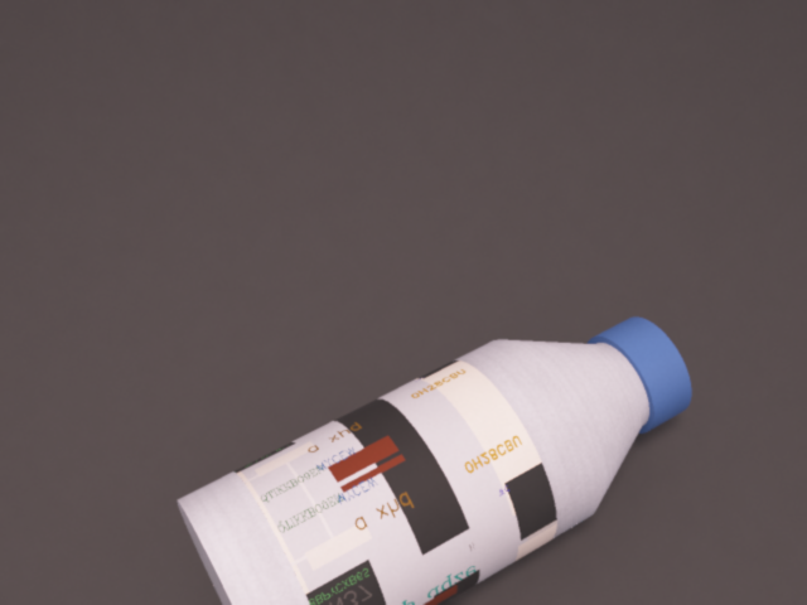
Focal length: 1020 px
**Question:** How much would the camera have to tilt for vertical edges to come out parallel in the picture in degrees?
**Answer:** Around 54°.

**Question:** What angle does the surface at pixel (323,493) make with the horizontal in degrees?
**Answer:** Around 3°.

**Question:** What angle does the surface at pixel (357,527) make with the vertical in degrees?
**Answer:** Around 68°.

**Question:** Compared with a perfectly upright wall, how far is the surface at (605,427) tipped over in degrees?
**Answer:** Around 41°.

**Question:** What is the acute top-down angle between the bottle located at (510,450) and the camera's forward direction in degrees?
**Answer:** Around 58°.

